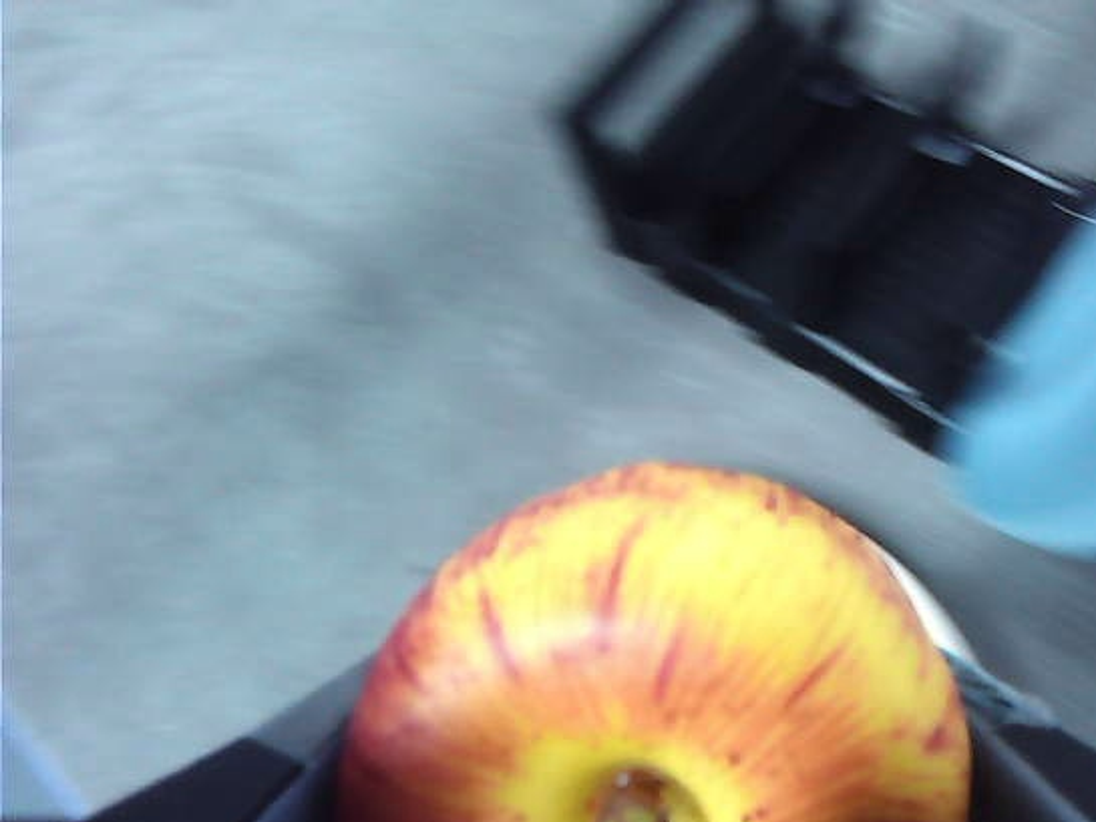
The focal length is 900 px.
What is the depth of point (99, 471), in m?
0.390
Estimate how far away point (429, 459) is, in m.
0.367
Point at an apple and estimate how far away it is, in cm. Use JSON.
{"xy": [672, 682], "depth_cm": 8.1}
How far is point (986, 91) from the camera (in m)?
0.381
